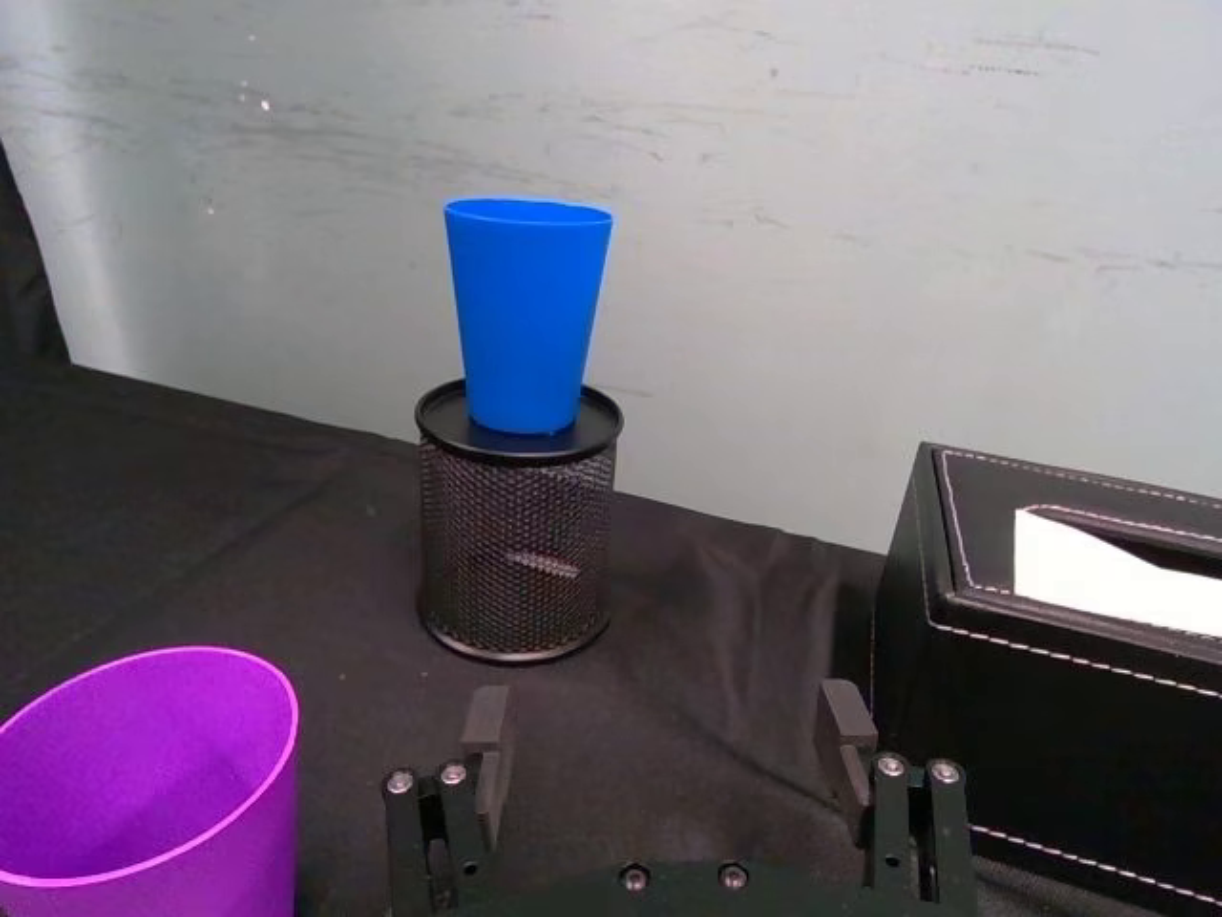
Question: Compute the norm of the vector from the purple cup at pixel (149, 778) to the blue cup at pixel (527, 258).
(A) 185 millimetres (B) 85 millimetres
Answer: A

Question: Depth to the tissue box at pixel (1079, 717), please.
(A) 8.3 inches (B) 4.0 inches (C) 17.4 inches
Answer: A

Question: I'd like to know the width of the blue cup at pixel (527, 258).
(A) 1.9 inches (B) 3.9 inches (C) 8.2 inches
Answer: A

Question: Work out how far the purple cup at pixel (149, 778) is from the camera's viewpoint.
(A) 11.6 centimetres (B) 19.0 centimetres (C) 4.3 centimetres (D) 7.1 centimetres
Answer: B

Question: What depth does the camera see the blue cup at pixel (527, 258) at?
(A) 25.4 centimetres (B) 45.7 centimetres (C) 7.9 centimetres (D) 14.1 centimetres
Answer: A

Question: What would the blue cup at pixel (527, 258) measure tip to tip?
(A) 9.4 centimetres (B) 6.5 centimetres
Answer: A

